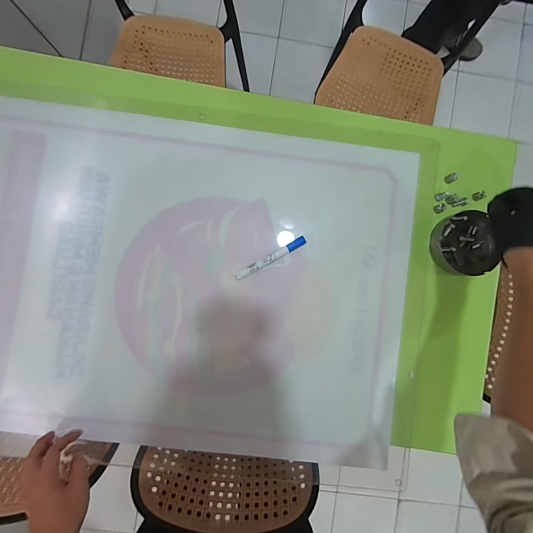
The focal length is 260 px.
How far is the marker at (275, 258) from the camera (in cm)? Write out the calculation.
Edges: (236, 279), (305, 238)
Actual size across the view ≈ 14.5 cm
Size in pixels = √((305 - 236)² + (279 - 238)²) = 80 px
Distance = focal length · actual size / size in pixels = 260 · 14.5 / 80 = 47.1 cm
